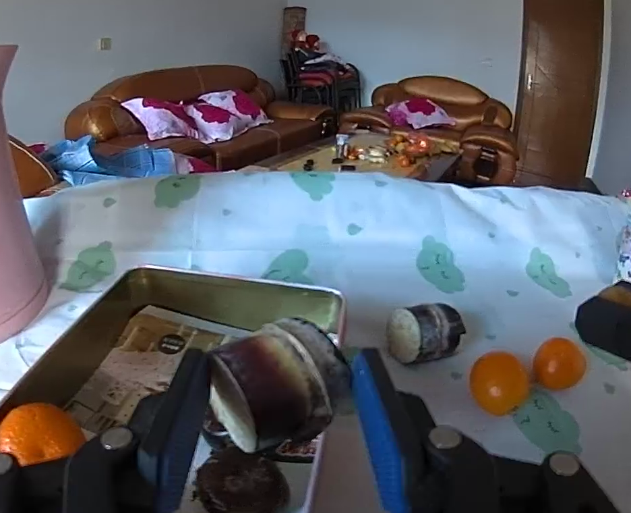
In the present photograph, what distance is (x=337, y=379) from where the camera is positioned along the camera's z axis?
11.7 cm

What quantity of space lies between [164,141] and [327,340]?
87.43 inches

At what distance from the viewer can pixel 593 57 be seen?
10.281 ft

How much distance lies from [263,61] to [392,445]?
14.553 ft

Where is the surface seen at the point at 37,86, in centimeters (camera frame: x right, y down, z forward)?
(-168.9, -105.7, 195.2)

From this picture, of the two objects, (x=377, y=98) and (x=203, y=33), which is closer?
(x=203, y=33)

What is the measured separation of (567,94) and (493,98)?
88.3cm

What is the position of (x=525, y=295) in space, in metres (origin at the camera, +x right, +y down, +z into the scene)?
(0.197, 0.036, 0.349)

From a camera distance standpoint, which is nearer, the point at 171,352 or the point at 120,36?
the point at 171,352

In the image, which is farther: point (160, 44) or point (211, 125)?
point (160, 44)

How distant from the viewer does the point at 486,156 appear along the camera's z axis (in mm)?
3041

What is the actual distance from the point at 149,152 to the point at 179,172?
0.151 metres

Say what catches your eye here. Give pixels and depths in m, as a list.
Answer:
- cloth [429, 226]: 0.395 m
- dark round fruit [240, 482]: 0.152 m
- cane stub [274, 388]: 0.110 m
- tin [132, 307]: 0.272 m

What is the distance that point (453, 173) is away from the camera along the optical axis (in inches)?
88.39

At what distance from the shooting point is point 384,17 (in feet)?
12.504

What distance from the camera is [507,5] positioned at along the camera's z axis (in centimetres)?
328.7

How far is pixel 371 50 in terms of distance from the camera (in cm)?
401.1

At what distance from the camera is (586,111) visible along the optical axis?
340.5 centimetres
